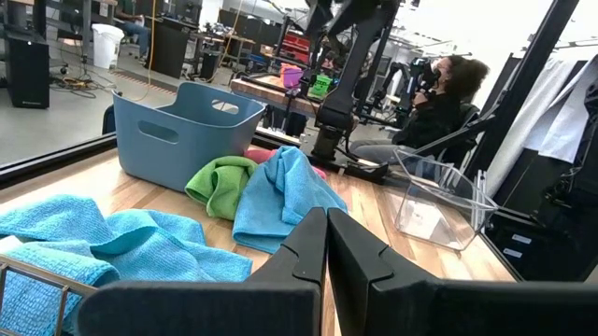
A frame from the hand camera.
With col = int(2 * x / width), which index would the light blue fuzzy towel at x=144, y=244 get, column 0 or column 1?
column 0
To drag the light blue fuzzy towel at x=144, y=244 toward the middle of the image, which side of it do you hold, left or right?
right
